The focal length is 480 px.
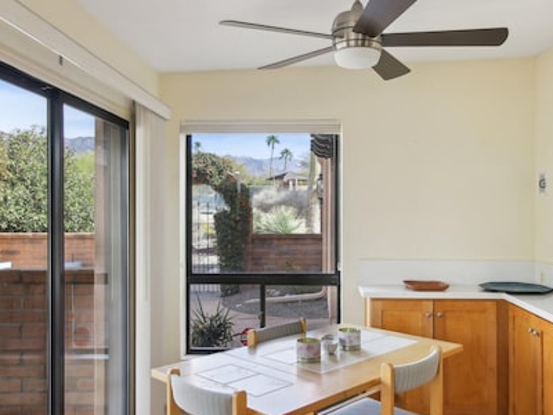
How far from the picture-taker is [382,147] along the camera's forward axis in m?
3.53

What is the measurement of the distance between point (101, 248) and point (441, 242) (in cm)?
230

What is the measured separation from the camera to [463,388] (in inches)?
121

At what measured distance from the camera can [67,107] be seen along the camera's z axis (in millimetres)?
2537

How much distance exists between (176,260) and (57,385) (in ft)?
4.65

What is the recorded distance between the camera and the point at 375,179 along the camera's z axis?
353cm

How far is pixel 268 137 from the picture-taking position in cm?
379

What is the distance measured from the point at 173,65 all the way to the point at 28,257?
1825 millimetres

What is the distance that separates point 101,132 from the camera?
2950 mm

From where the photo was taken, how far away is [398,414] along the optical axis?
89.0 inches

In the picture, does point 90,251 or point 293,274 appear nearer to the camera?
point 90,251

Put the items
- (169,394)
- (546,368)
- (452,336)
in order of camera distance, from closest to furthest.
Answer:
1. (169,394)
2. (546,368)
3. (452,336)

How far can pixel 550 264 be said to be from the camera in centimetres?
315

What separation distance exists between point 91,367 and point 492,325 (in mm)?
2448

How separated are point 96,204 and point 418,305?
207cm

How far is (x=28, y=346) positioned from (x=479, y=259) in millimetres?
2853

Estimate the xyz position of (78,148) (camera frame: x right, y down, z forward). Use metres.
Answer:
(-1.07, -0.32, 2.67)

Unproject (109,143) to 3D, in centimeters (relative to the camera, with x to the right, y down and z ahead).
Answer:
(-103, -40, 304)

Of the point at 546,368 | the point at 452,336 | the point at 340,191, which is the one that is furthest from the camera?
the point at 340,191

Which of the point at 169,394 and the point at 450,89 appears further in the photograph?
the point at 450,89

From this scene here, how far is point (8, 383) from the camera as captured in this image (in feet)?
7.08

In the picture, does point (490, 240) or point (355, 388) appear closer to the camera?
point (355, 388)

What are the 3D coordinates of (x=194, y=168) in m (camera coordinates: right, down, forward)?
(-0.65, -0.31, 3.87)
